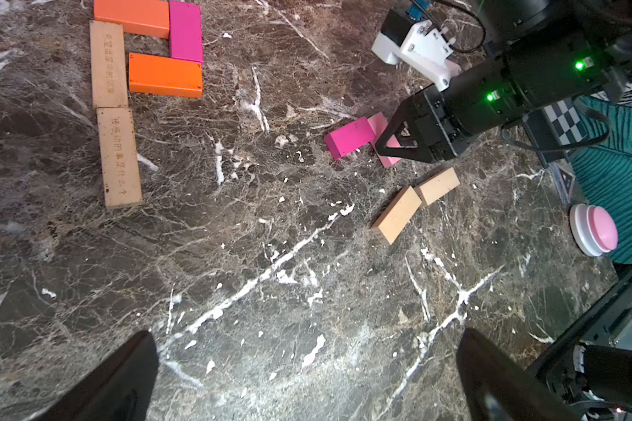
sideways alignment to the tan bricks (meters) ... left by 0.163
the tan bricks vertical misalignment, end effector frame (meters) ... up by 0.047
gripper approach offset of the tan bricks (meters) ... 0.205
